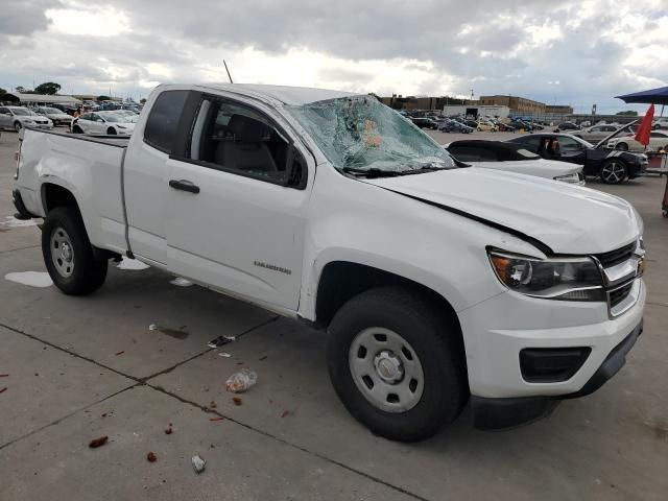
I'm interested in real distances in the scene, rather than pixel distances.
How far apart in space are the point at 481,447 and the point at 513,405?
1.99ft

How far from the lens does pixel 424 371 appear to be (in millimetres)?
2770

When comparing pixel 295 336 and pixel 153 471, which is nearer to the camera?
pixel 153 471

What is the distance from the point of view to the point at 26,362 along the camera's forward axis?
153 inches

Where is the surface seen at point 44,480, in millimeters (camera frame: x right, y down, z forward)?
(-1397, 1110, 2697)

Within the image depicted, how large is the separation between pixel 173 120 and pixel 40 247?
13.0ft

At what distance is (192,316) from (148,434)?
1.84 m

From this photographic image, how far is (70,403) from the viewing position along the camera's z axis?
3.38 metres

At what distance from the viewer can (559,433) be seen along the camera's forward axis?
3277 millimetres

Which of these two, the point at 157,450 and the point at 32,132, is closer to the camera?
the point at 157,450

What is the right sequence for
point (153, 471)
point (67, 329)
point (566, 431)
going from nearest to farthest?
point (153, 471) → point (566, 431) → point (67, 329)

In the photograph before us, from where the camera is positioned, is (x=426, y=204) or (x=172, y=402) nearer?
(x=426, y=204)

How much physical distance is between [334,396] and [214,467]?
0.99 meters

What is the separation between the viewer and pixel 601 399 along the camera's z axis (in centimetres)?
369

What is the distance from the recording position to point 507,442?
3189mm

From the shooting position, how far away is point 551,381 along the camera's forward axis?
2598mm

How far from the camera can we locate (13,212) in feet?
29.8

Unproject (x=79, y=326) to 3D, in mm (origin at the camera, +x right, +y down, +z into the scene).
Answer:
(-2058, 613, 4527)

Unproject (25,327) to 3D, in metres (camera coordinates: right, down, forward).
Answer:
(-2.48, 0.62, 4.49)

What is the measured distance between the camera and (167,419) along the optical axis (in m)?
3.25

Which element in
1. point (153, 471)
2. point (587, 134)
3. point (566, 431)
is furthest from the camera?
point (587, 134)

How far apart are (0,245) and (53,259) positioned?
2.46 metres

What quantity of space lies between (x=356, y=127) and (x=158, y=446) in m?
2.28
